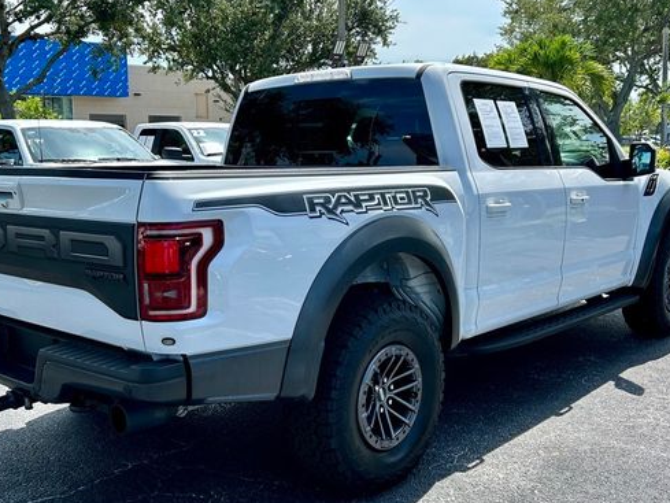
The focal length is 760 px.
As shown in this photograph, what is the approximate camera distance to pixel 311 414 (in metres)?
3.15

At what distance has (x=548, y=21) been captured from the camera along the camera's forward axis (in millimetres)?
40299

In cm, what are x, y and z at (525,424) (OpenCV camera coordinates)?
(107, 97, 431)

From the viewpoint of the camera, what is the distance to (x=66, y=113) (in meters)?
37.7

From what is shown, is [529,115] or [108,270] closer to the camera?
[108,270]

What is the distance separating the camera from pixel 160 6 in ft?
75.5

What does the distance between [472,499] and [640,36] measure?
39382 millimetres

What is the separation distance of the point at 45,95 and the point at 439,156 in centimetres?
3532

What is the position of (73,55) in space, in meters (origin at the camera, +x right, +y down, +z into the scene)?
(-12.49, -9.34, 36.38)

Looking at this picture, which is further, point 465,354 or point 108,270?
point 465,354

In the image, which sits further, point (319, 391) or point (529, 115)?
point (529, 115)

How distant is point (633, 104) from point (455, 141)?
80.7 meters

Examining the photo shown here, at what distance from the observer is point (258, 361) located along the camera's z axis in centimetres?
287

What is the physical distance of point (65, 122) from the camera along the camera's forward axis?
9.89m

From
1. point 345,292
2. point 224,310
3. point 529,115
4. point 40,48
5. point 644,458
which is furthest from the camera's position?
point 40,48

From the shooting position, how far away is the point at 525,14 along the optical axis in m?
43.7

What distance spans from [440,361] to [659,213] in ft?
9.65

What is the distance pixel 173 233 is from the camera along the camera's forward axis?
2623 millimetres

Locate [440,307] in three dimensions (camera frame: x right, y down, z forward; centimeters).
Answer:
(55, 29, 398)

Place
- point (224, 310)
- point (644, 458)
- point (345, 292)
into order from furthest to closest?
point (644, 458) > point (345, 292) > point (224, 310)

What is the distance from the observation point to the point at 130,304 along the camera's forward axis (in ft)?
8.87

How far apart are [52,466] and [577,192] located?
3.42 metres

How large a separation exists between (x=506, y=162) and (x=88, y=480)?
9.08ft
